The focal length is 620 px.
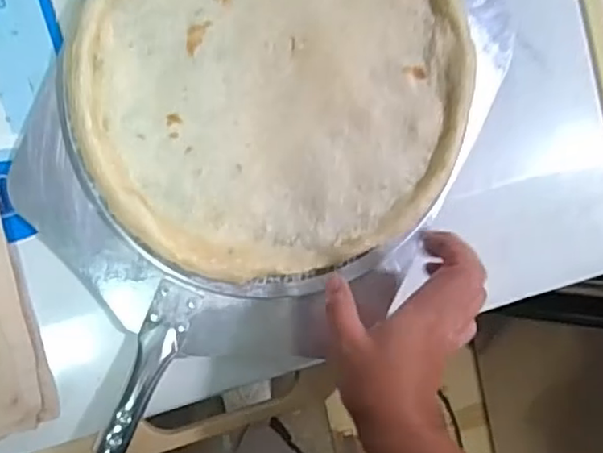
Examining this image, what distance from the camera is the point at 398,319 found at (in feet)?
1.37

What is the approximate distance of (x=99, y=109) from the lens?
1.472 ft

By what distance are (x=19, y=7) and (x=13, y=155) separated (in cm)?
10.4

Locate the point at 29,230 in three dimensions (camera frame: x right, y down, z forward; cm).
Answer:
(-20.5, 0.3, 45.0)

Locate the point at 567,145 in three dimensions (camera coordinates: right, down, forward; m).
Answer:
(0.199, -0.055, 0.551)

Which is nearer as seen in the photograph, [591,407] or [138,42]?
[138,42]

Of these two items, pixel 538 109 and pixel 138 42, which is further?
pixel 538 109

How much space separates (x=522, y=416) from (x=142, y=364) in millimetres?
1012

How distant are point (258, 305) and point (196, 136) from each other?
0.13m

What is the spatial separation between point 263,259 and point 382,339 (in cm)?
10.9

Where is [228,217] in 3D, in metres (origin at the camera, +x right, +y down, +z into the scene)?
(-0.056, -0.005, 0.466)

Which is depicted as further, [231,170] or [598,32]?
[598,32]

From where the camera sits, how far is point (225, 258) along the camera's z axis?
46.9cm

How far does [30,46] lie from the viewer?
456mm

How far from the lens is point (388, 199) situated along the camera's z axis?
1.636 ft

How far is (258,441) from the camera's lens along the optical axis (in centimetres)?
103.1

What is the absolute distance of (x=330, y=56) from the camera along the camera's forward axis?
1.608 feet

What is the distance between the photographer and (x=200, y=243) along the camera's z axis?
45.8 centimetres

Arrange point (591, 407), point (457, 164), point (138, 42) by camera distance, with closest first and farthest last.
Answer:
point (138, 42) < point (457, 164) < point (591, 407)

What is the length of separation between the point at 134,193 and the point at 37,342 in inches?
5.19

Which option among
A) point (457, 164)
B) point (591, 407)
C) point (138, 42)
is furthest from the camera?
point (591, 407)

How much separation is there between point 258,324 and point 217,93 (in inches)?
6.74

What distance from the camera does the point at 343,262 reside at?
49.2cm
